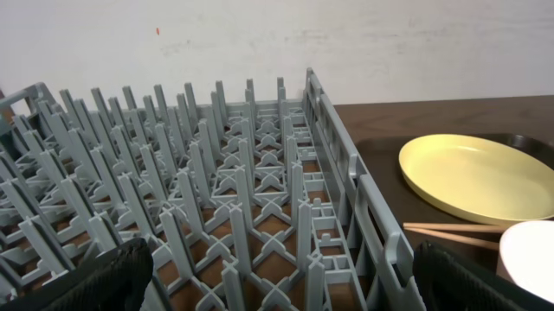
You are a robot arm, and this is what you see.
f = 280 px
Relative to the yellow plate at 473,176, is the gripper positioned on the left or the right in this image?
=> left
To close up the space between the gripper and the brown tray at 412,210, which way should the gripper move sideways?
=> right
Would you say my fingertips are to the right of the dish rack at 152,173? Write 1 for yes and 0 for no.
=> 1
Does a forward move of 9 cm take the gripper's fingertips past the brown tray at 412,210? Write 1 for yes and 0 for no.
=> 0
